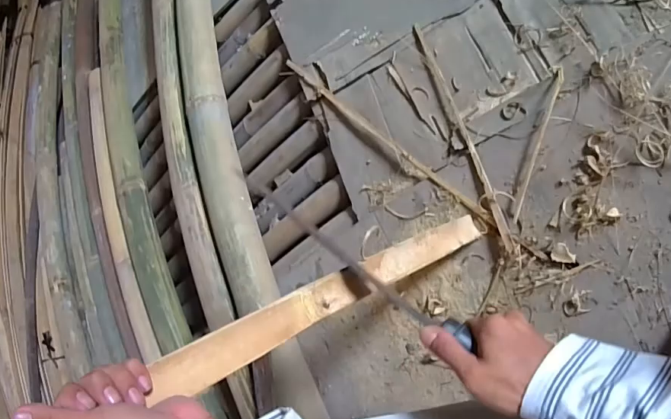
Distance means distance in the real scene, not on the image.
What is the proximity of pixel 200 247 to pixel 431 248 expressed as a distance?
47.7 cm

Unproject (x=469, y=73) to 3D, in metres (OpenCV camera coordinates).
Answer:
(0.189, -0.205, 0.658)

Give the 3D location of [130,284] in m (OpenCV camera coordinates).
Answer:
(-0.506, 0.163, 1.054)

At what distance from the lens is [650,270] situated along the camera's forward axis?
1.621 feet

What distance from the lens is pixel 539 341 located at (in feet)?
1.144

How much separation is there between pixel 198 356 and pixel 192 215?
57.4cm

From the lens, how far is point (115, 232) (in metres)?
1.097

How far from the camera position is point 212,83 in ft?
2.970

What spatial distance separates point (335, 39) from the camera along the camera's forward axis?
0.798m

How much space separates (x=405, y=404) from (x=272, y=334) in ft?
1.382

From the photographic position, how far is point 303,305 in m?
0.410

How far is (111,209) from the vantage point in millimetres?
1115

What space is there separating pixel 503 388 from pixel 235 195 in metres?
0.618

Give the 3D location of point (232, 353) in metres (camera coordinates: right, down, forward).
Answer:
(-0.086, 0.109, 0.355)

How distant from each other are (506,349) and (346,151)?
497 mm

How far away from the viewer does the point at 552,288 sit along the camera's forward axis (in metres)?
0.571

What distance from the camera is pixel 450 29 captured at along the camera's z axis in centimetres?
68.2

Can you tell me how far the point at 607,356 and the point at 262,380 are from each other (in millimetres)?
558
